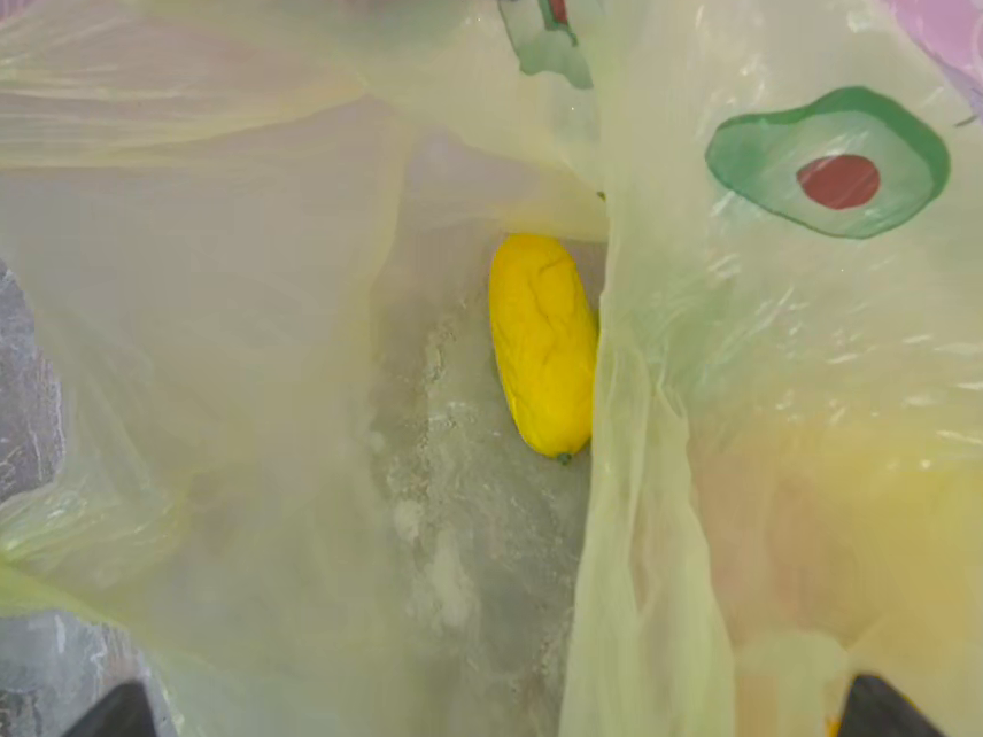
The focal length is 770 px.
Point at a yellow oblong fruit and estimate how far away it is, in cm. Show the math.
Position in the image: (539, 349)
Endpoints: (531, 234), (562, 455)
Span in the image = sqrt((562 - 531)^2 + (455 - 234)^2) = 223 px
Physical span: about 10.8 cm
Distance from the camera = focal length * physical span / span in the image = 770 * 10.8 / 223 = 37.3 cm
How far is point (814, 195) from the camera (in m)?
0.15
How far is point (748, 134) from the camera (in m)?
0.15
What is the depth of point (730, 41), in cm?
14.2
